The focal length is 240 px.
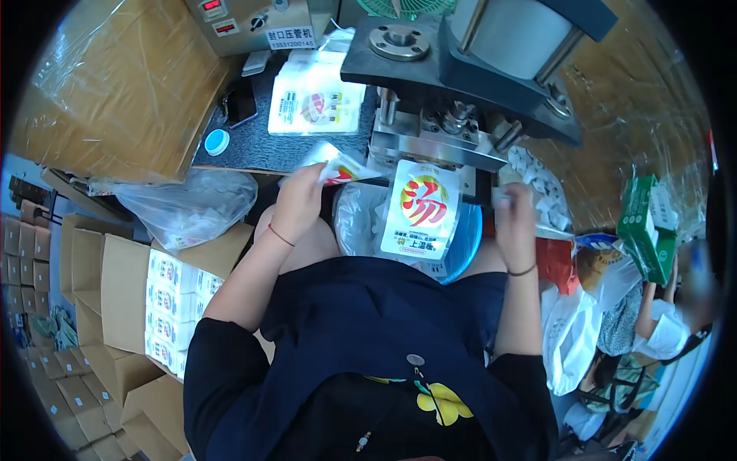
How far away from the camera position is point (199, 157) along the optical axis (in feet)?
1.434

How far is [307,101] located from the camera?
43.6cm

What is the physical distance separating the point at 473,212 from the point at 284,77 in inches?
22.22

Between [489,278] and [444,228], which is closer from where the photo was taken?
[444,228]

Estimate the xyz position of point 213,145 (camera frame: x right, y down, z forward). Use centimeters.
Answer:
(-32.9, -19.0, 42.7)

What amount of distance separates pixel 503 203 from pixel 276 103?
1.530 feet

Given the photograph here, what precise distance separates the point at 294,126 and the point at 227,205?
0.438 meters

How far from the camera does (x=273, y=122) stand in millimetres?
430

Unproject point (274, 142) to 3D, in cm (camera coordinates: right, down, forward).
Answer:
(-18.2, -18.4, 44.4)

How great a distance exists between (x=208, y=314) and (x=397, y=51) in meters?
0.461

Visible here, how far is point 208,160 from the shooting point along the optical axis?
0.438 m

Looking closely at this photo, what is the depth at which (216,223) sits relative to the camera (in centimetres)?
65.8

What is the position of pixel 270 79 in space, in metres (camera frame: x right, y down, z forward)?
(-0.221, -0.365, 0.458)

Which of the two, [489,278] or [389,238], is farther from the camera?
[489,278]

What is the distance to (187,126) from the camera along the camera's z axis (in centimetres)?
37.2

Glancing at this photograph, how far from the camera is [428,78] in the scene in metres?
0.159

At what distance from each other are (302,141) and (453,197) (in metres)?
0.306

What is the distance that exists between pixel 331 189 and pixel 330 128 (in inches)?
10.17

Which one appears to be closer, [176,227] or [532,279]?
[532,279]

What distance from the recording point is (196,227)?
0.614 metres

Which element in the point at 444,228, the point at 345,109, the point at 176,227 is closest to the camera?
the point at 444,228

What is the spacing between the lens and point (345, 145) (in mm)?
436

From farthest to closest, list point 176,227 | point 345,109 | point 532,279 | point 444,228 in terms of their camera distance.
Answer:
1. point 176,227
2. point 345,109
3. point 444,228
4. point 532,279
